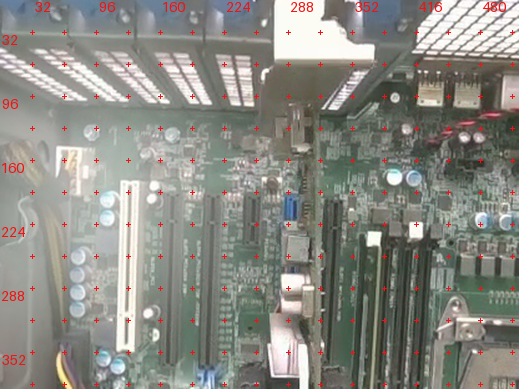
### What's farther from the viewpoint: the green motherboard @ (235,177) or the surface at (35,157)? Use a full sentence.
Between the green motherboard @ (235,177) and the surface at (35,157), the greater distance from the camera belongs to the green motherboard @ (235,177).

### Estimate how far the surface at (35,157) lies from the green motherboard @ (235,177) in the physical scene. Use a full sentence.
The distance from the green motherboard @ (235,177) to the surface at (35,157) is 3.9 inches.

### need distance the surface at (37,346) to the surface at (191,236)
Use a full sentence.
Taking depth into account, the surface at (37,346) and the surface at (191,236) are 3.6 inches apart.

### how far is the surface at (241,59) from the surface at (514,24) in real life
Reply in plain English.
Straight-line distance, the surface at (514,24) to the surface at (241,59): 3.9 inches.

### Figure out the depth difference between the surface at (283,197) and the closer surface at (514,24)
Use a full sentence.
The surface at (283,197) is more remote from the camera than the surface at (514,24) by 3.0 inches.

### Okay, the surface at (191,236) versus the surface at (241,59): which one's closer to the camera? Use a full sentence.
From the camera's viewpoint, the closer of the surface at (191,236) and the surface at (241,59) is the surface at (241,59).

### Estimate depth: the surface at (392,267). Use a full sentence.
Judging by eye, the surface at (392,267) is 9.9 inches from the camera.

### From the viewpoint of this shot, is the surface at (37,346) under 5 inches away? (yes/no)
no

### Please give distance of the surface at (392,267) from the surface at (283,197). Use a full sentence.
The distance of the surface at (392,267) from the surface at (283,197) is about 2.6 inches.

